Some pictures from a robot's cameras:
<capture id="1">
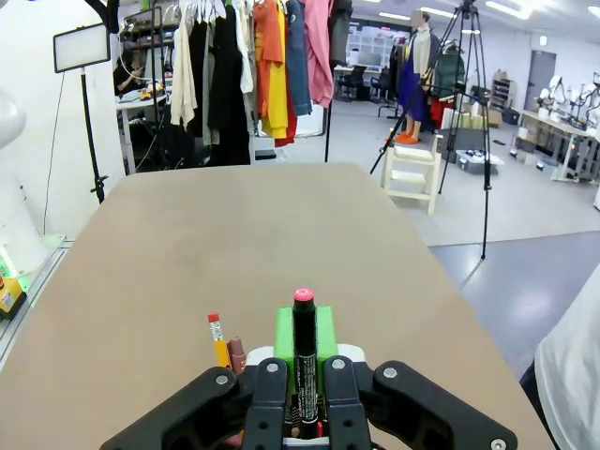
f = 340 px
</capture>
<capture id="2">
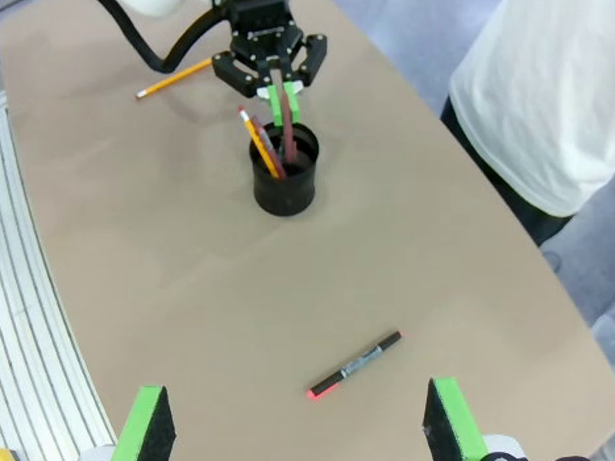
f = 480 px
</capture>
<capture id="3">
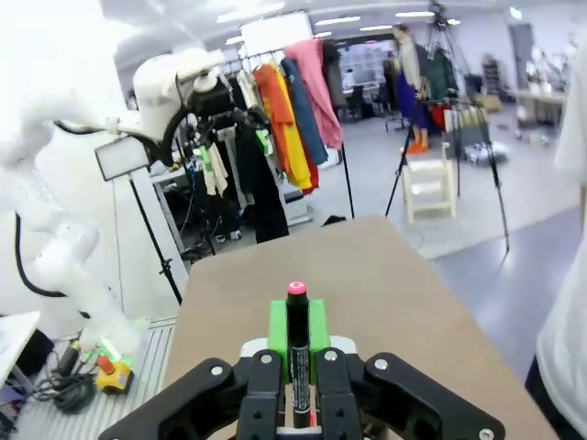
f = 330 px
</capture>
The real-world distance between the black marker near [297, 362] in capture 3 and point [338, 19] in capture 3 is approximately 664.8 cm.
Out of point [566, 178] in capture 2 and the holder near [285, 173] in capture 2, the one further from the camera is point [566, 178] in capture 2.
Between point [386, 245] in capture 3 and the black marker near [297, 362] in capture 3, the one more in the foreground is the black marker near [297, 362] in capture 3.
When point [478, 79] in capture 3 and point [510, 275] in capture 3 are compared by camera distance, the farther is point [478, 79] in capture 3.
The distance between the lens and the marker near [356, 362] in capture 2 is 54.1 cm.
